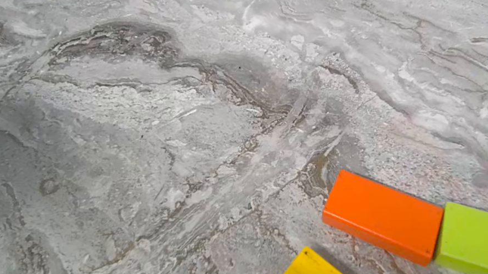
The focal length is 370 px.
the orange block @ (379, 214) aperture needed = 3.2cm
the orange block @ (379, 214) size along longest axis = 6.1cm
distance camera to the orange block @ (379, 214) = 20.5cm
